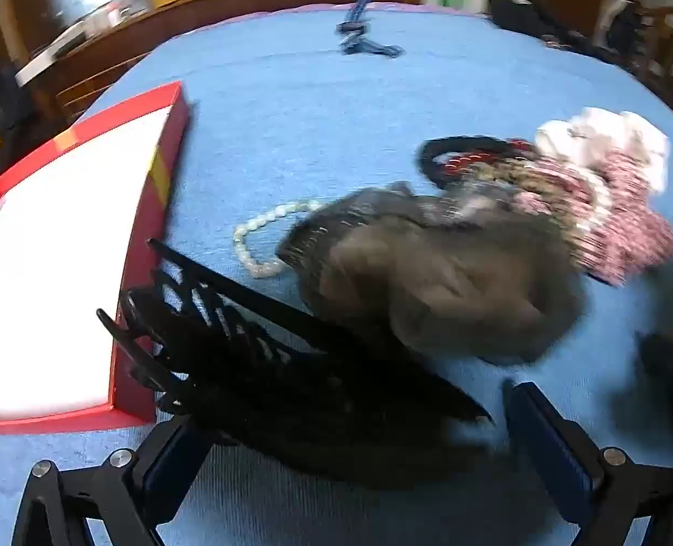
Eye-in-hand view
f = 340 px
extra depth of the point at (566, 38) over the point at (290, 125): 16.4 centimetres.
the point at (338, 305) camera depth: 9.5 centimetres.
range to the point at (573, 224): 12.8 centimetres.
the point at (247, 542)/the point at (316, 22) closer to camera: The point at (247, 542).
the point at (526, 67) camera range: 32.5 centimetres.
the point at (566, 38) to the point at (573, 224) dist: 57.0 centimetres.
